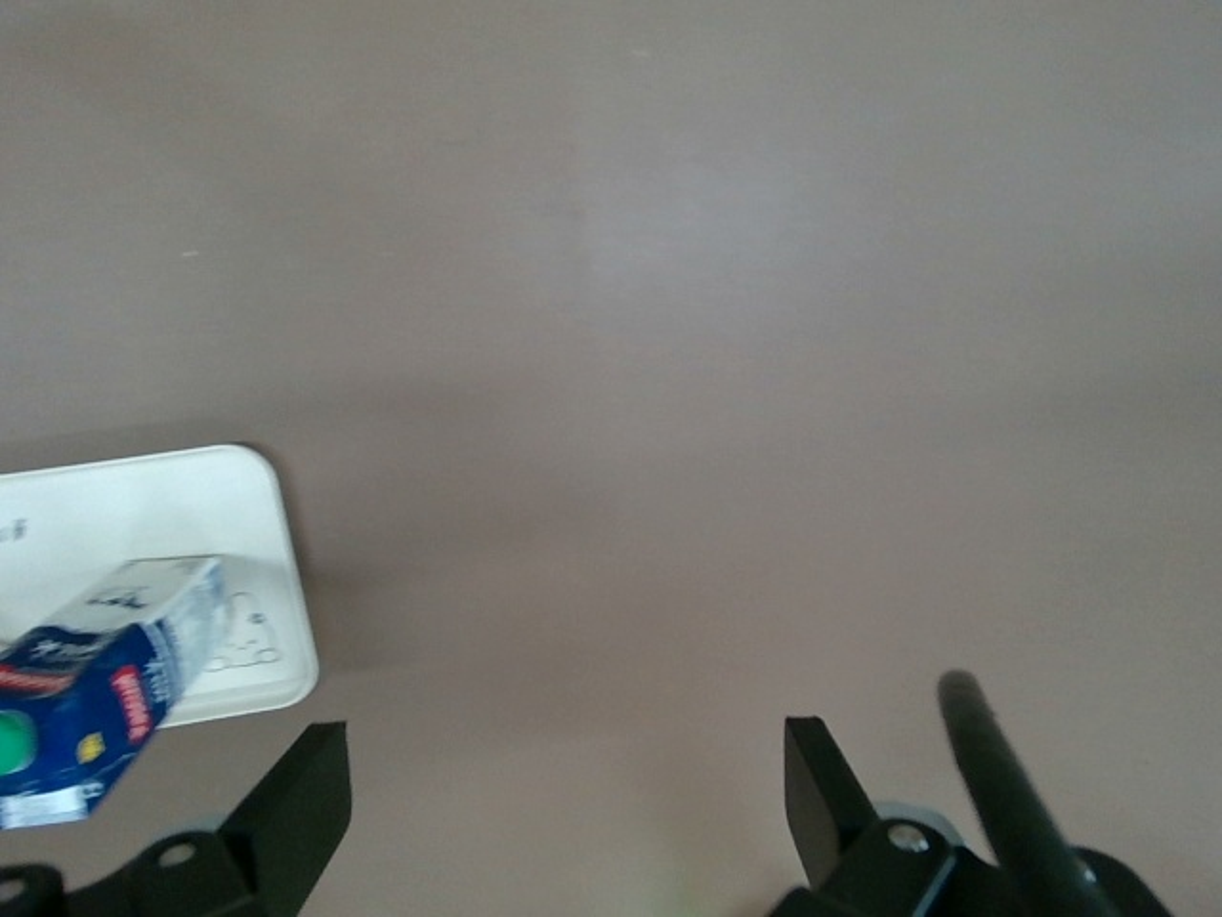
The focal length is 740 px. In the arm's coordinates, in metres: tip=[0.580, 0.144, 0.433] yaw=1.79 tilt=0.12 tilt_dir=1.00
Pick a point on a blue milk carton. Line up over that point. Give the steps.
Blue milk carton: at (100, 673)
Going straight down, the gripper lands at: (547, 426)
Gap right in the image ~ -0.262 m
Gap up in the image ~ -0.108 m
Image right, in the arm's axes = (cos(yaw), sin(yaw)) = (cos(1.79), sin(1.79)) = (-0.217, 0.976)
Image up, in the arm's axes = (-sin(yaw), cos(yaw)) = (-0.976, -0.217)
Move = gap right * image right + gap up * image up = -0.262 * (-0.217, 0.976) + (-0.108) * (-0.976, -0.217) = (0.162, -0.232) m
New position = tip + move = (0.580, 0.144) + (0.162, -0.232) = (0.742, -0.088) m
Length of the move = sqrt(0.162**2 + (-0.232)**2) = 0.283 m
Lined up before moving (within 0.02 m)? 0.283 >= 0.02, so no
